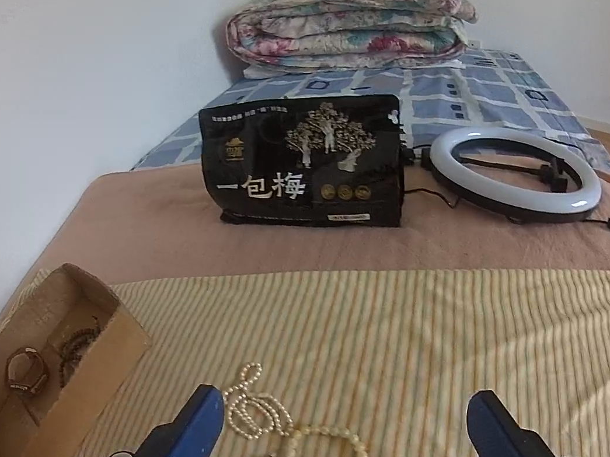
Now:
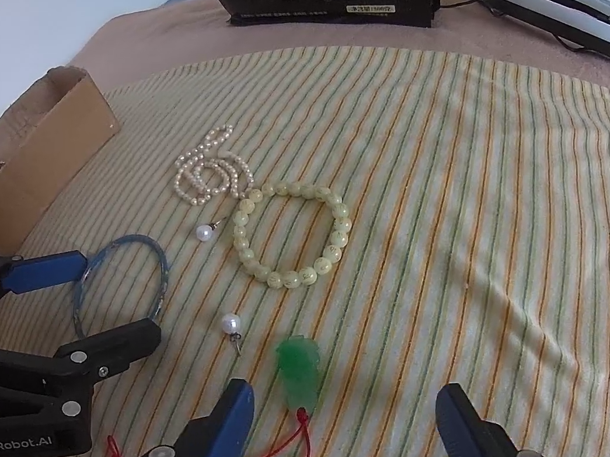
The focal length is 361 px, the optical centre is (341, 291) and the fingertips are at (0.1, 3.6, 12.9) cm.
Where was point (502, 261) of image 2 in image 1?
out of view
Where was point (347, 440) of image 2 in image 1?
out of view
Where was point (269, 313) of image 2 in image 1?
out of view
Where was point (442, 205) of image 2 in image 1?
[424, 432]
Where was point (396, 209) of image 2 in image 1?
[394, 440]
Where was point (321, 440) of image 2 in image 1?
out of view
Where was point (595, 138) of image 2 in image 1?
[533, 338]
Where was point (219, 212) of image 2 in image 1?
[271, 446]
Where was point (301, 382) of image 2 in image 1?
out of view
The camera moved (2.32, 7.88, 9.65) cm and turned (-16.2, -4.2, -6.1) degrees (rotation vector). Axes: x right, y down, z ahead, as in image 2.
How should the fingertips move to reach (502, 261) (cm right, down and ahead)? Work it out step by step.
Match in image 1: out of view, so can't triangulate
Depth ≈ 14.7 cm
Right of the camera ≈ 7.1 cm
Down from the camera ≈ -1.3 cm
Offset = (right, down, depth) − fingertips = (7.1, -1.3, 14.7) − (0.1, 3.6, 12.9) = (7.0, -4.9, 1.8) cm
Between the fingers? no
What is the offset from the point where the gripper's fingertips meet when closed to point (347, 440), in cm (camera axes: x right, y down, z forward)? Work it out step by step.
Match in image 1: out of view, so can't triangulate
Depth ≈ 12.6 cm
Right of the camera ≈ 0.2 cm
Down from the camera ≈ 5.5 cm
Offset = (right, down, depth) − fingertips = (0.2, 5.5, 12.6) − (0.1, 3.6, 12.9) = (0.1, 1.9, -0.3) cm
Between the fingers? maybe
